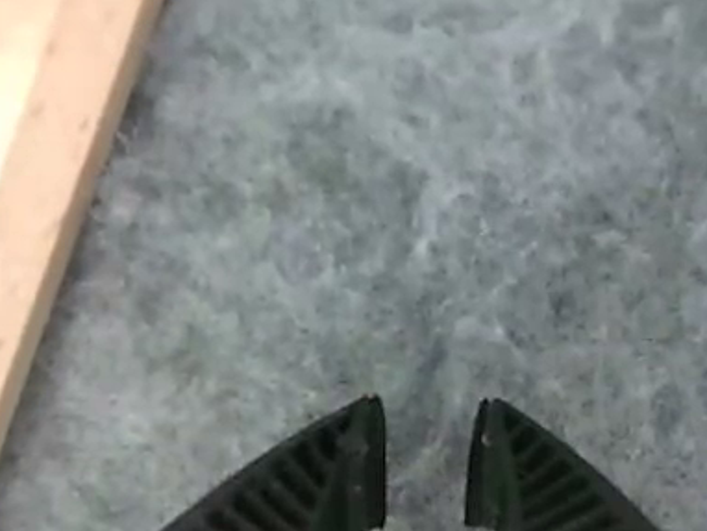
Query: distance between the surface at <443, 518> and the surface at <187, 84>? Answer in a sentence.
Result: It comes to 2.9 inches.
Query: distance from camera to the surface at <230, 513>? Tell me briefly.
Result: About 3.9 inches.
Query: If you stretched a string from the surface at <60, 528> straight to the surface at <548, 363>, how long would it be? Tell me briefly.
Result: approx 3.0 inches
Query: What is the depth value of the surface at <315, 420>? Tell me briefly.
Result: Depth: 4.7 inches.
Query: Let me know the depth of the surface at <60, 528>. Tell me briefly.
Result: Roughly 5.0 inches.
